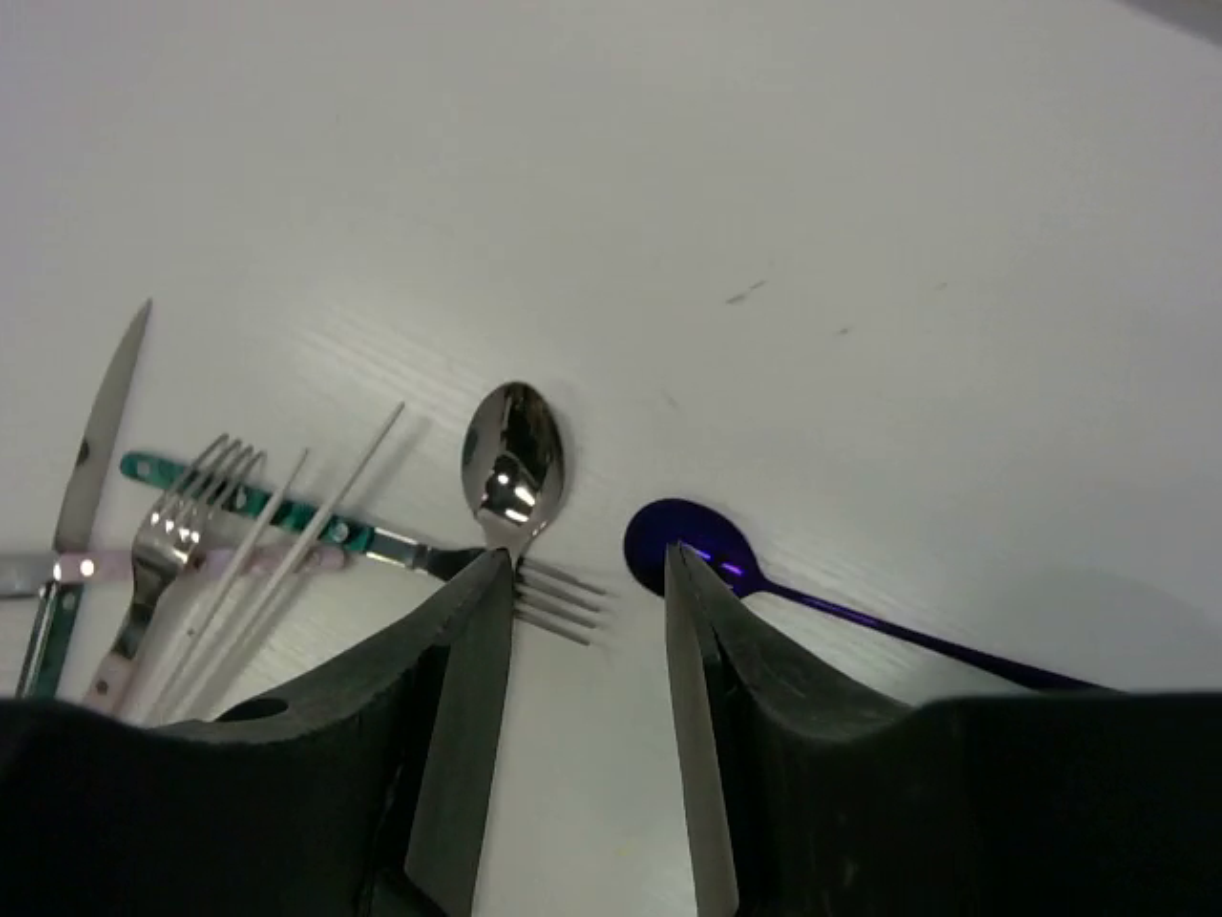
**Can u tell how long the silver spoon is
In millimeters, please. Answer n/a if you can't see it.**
69

